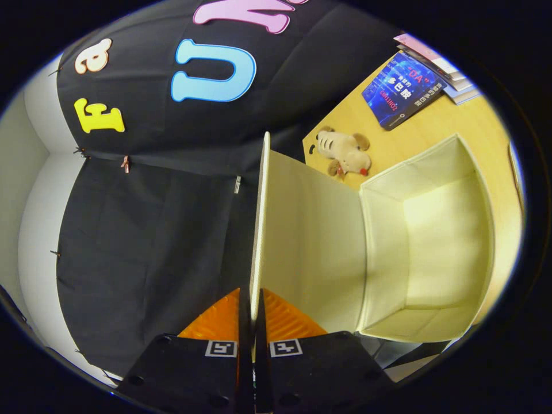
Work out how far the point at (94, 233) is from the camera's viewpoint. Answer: Approximately 628mm.
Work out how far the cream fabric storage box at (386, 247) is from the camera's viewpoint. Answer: Approximately 260mm.
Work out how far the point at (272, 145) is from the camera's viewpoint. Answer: Approximately 965mm.
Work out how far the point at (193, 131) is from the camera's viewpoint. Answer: Approximately 803mm.
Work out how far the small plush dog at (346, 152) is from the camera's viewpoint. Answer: Approximately 492mm.
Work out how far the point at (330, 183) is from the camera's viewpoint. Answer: Approximately 242mm.
